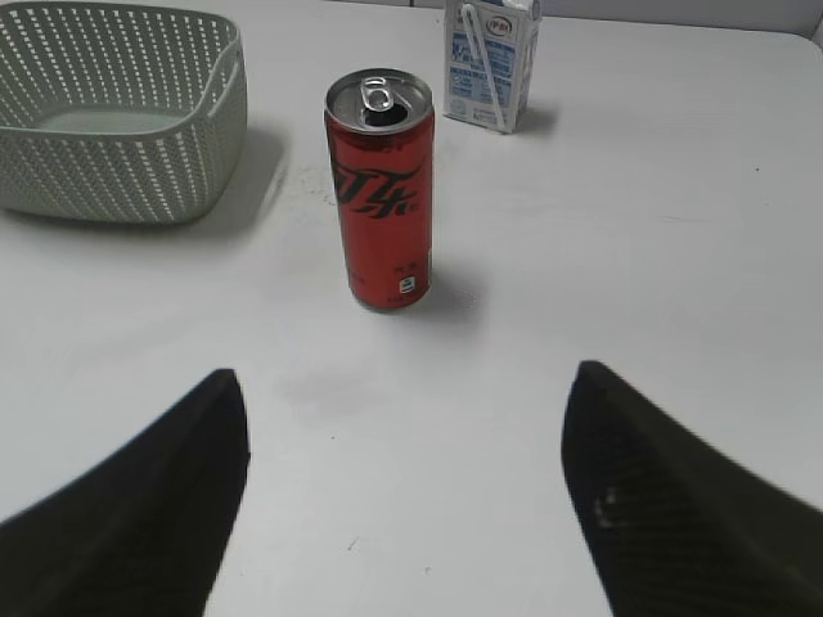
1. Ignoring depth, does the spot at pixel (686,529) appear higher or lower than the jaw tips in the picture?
The spot at pixel (686,529) is lower in the picture.
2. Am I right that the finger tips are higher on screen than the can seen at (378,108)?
No.
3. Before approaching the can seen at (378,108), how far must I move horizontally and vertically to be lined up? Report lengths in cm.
The planar move that aligns the end effector with the can is 1 cm to the left and 2 cm up.
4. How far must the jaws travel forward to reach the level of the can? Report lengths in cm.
Ignoring sideways offset, the can is ahead of the fingertips along the gripper's pointing direction by 23 cm.
